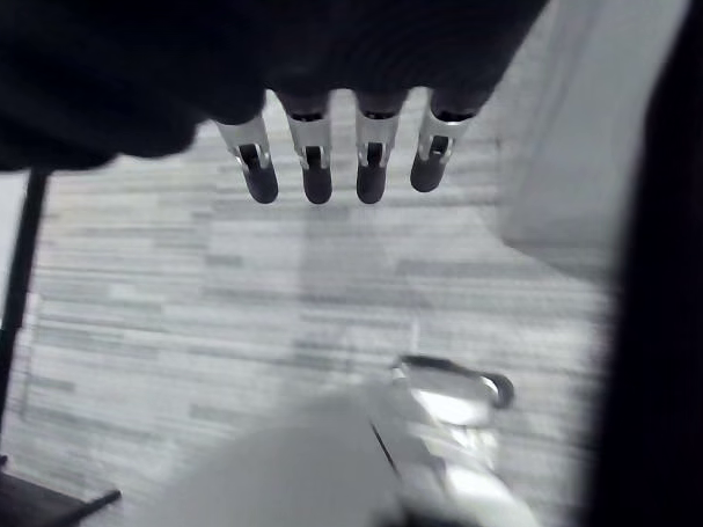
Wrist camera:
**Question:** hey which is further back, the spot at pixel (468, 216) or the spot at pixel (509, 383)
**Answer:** the spot at pixel (468, 216)

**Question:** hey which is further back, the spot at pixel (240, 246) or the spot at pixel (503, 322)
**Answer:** the spot at pixel (240, 246)

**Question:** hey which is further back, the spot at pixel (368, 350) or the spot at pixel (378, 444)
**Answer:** the spot at pixel (368, 350)

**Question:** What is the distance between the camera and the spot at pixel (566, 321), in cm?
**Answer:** about 57.0 centimeters

